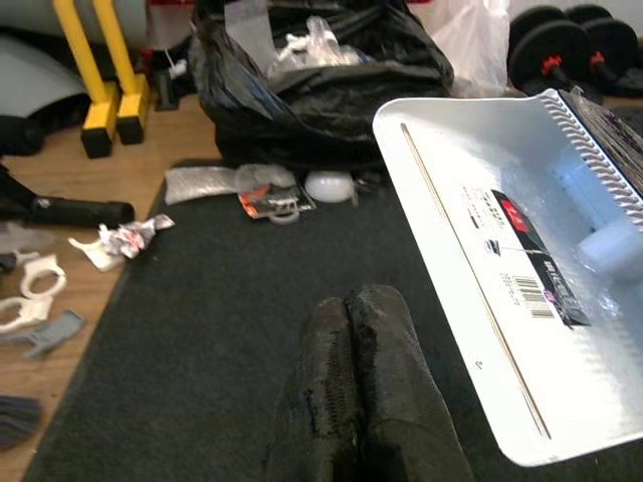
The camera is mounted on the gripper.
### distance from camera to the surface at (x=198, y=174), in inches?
Roughly 33.1 inches

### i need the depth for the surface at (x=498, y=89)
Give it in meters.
Roughly 1.103 meters

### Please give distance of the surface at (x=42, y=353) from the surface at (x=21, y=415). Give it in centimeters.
Roughly 10.7 centimeters

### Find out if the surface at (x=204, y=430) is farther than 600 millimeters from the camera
No

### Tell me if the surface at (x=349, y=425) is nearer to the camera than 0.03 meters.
No

